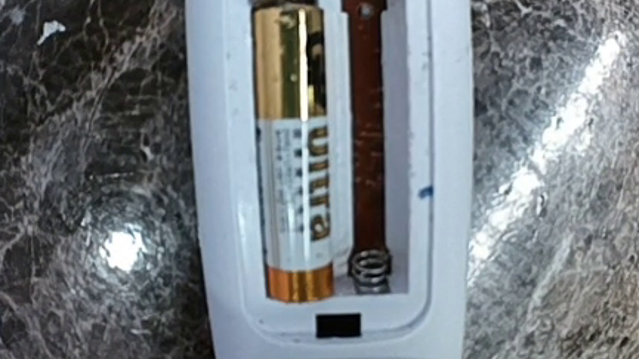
At full length, the gold-and-white battery measures close to 0.042 meters.
